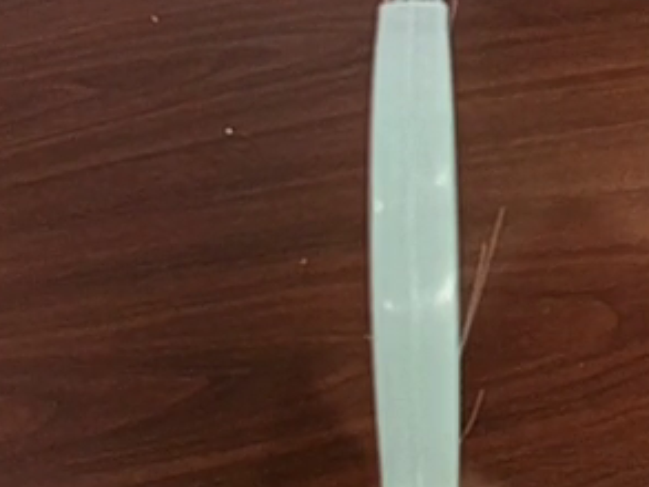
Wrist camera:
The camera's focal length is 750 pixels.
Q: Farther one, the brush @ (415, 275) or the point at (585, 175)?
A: The point at (585, 175) is the farther one.
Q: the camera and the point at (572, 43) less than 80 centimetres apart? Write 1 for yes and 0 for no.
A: 1
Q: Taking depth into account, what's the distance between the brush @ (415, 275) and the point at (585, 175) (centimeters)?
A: It comes to 30.9 centimetres.
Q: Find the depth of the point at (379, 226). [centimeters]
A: 8.3 centimetres.
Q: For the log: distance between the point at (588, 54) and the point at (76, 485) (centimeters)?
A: The distance is about 35.4 centimetres.
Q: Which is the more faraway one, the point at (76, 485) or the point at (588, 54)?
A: My answer is the point at (588, 54).
